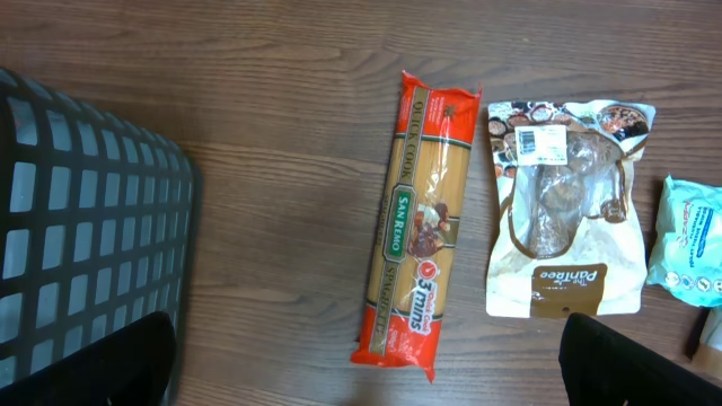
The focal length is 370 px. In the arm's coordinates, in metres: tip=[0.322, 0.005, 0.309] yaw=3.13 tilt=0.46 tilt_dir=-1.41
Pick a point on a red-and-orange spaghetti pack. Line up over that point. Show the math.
Red-and-orange spaghetti pack: at (417, 232)
Spot straight below the gripper: (384, 237)
Error right in the image ≈ 0.034 m
Error up in the image ≈ 0.005 m
Image right, in the arm's axes = (cos(yaw), sin(yaw)) = (cos(3.13), sin(3.13)) = (-1.000, 0.012)
Image up, in the arm's axes = (-sin(yaw), cos(yaw)) = (-0.012, -1.000)
Move = error right · image right + error up · image up = 0.034 · (-1.000, 0.012) + 0.005 · (-0.012, -1.000) = (-0.034, -0.005) m
Goal = tip + move = (0.322, 0.005) + (-0.034, -0.005) = (0.288, 0.000) m
Distance to move = √((-0.034)² + (-0.005)²) = 0.034 m
Lined up to begin with (within 0.02 m)? 0.034 ≥ 0.02, so no
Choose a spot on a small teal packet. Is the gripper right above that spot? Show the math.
Small teal packet: at (685, 259)
Spot straight below the gripper: (384, 237)
Error right in the image ≈ 0.296 m
Error up in the image ≈ -0.017 m
Image right, in the arm's axes = (cos(yaw), sin(yaw)) = (cos(3.13), sin(3.13)) = (-1.000, 0.012)
Image up, in the arm's axes = (-sin(yaw), cos(yaw)) = (-0.012, -1.000)
Move = error right · image right + error up · image up = 0.296 · (-1.000, 0.012) + (-0.017) · (-0.012, -1.000) = (-0.296, 0.021) m
Goal = tip + move = (0.322, 0.005) + (-0.296, 0.021) = (0.026, 0.026) m
Distance to move = √((-0.296)² + 0.021²) = 0.297 m
Lined up (within 0.02 m)? 0.297 ≥ 0.02, so no
